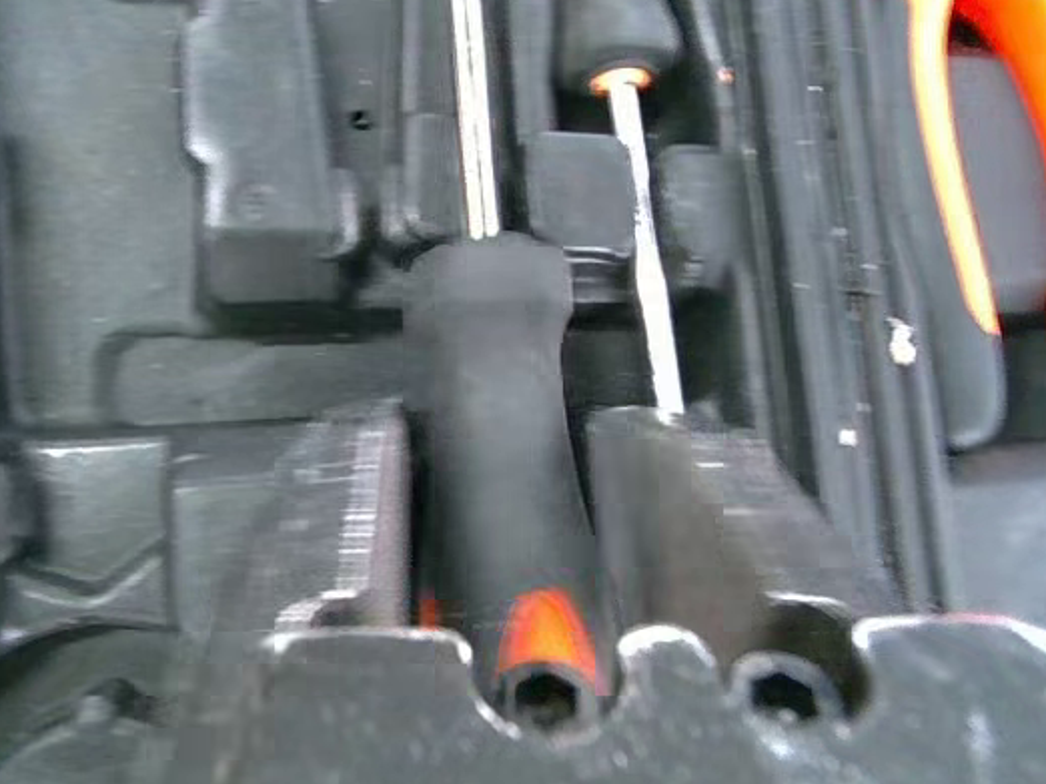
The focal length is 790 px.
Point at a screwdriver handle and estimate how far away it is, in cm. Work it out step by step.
Pixel: (499, 468)
Endpoints: (427, 495), (578, 476)
Size in the image = √((578 - 427)² + (495 - 476)²) = 152 px
Real size ≈ 1.8 cm
Depth = focal length · real size / size in the image = 790 · 1.8 / 152 = 9.4 cm
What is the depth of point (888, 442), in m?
0.12
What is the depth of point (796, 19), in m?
0.13
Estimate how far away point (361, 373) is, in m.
0.13
